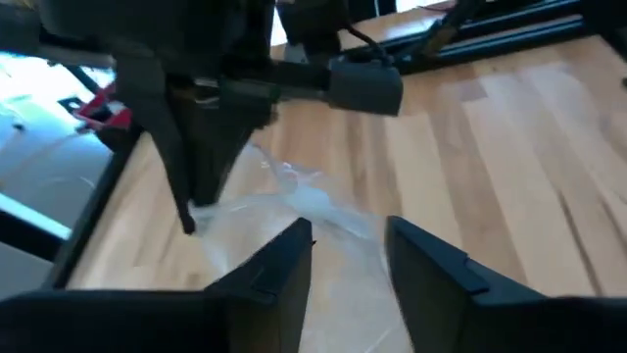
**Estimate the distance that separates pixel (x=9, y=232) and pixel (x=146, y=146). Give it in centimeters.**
118.8 cm

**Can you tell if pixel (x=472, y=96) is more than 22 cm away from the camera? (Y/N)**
Y

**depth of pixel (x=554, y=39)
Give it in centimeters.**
42.2 cm

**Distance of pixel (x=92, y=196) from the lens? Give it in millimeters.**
498 mm

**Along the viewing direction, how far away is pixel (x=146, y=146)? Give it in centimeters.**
57.1 cm

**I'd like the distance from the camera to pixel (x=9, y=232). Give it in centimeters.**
126.1 cm

